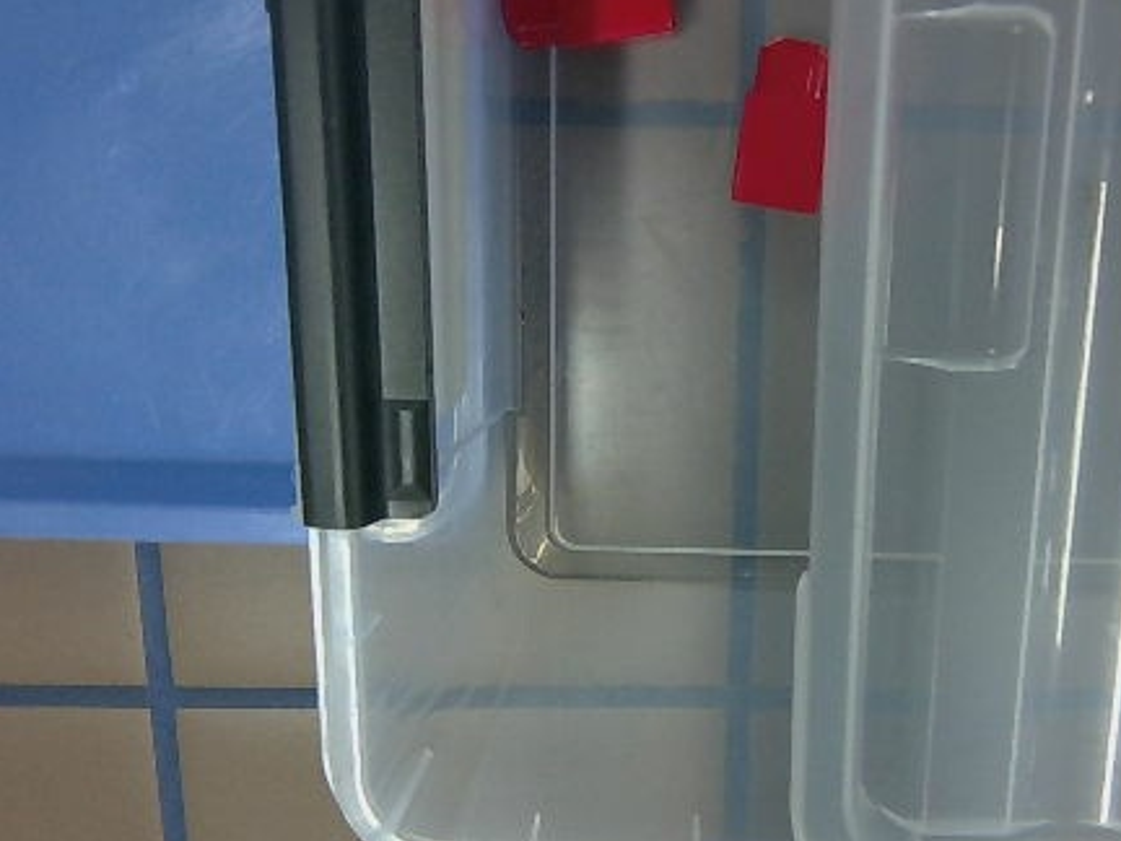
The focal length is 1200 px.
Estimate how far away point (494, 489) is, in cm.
45.8
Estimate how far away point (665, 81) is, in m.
0.44
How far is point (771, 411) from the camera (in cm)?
47.4
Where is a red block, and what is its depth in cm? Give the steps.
Pixel: (782, 136)
Opposite edges: (775, 207), (794, 39)
Span in the image = √((794 - 775)² + (207 - 39)²) = 169 px
True span ≈ 5.9 cm
Depth = focal length · true span / span in the image = 1200 · 5.9 / 169 = 41.9 cm
